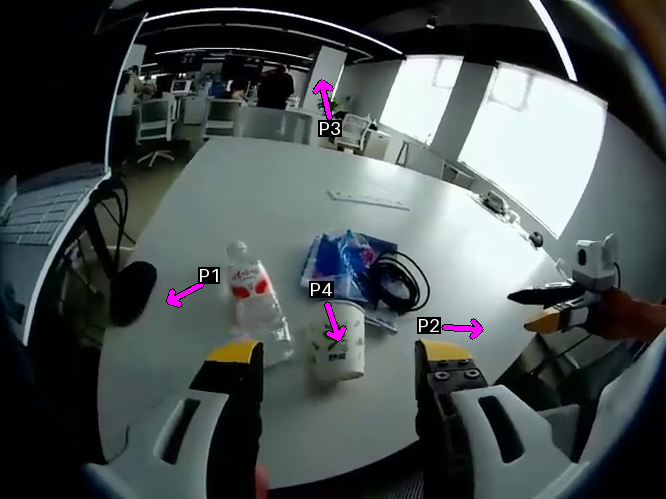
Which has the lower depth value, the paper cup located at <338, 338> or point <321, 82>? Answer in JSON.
{"result": "paper cup located at <338, 338>"}
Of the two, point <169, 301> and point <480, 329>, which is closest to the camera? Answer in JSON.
{"result": "point <169, 301>"}
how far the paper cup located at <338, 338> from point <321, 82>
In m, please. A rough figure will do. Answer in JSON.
{"result_m": 6.27}
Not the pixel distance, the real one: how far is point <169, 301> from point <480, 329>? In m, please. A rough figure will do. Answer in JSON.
{"result_m": 0.53}
